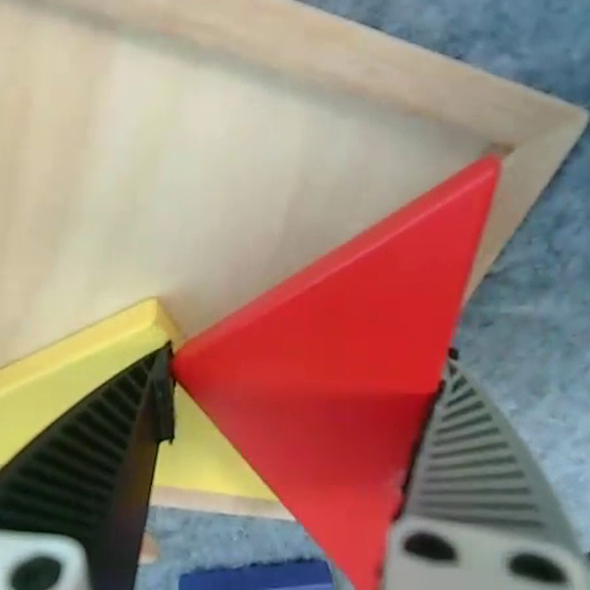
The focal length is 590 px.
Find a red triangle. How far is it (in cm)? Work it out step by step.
Location: (317, 379)
Edge pixels: (233, 314), (438, 377)
Apparent span = √((438 - 233)² + (377 - 314)²) = 214 px
True span ≈ 3.8 cm
Depth = focal length × true span / apparent span = 590 × 3.8 / 214 = 10.5 cm
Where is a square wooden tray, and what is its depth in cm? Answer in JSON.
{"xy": [67, 140], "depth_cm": 10.4}
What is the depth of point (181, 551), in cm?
17.9
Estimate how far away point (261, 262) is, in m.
0.122
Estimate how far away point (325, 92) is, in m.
0.103
